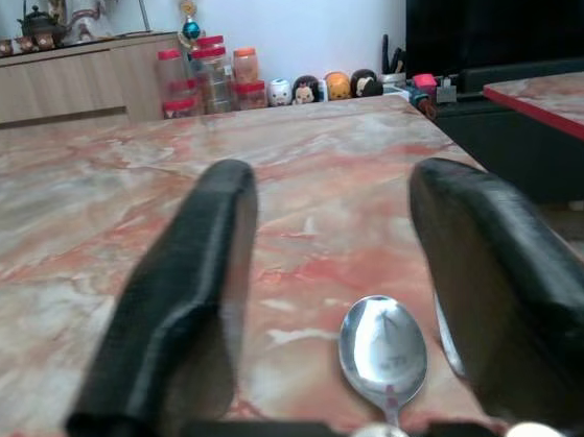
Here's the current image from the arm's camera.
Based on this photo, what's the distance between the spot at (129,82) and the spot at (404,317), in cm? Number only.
115.9
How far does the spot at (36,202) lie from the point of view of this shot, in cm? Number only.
48.4
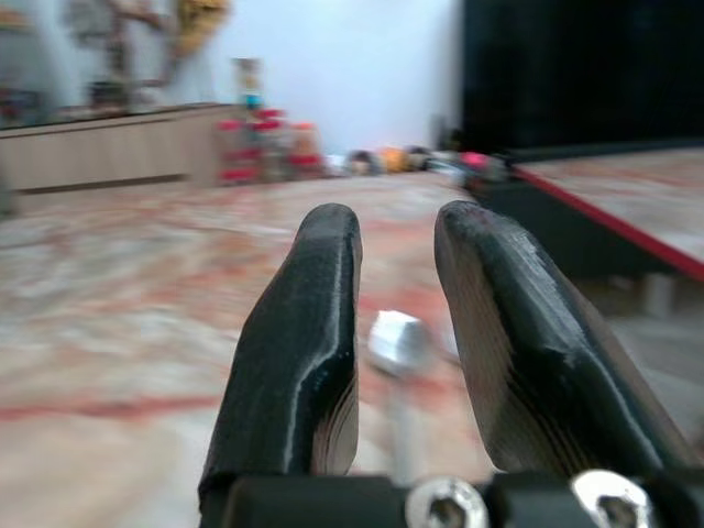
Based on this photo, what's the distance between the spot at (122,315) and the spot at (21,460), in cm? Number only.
17.7
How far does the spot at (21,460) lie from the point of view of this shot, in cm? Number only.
24.3
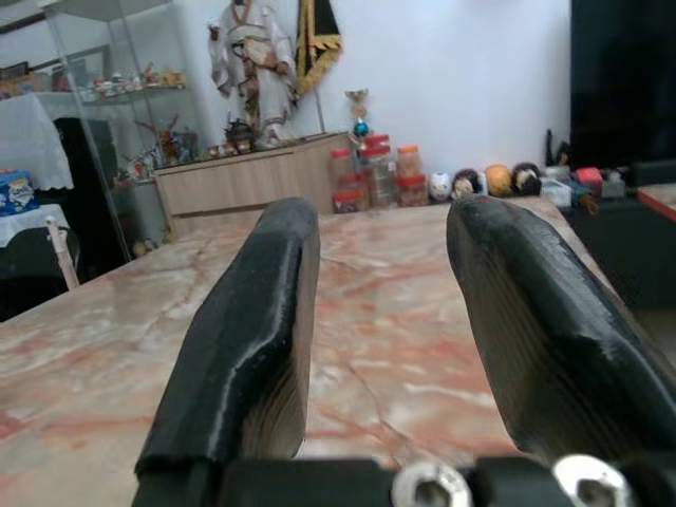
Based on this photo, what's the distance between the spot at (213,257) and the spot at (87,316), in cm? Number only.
25.7
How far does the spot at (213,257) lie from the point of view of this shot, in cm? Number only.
84.3
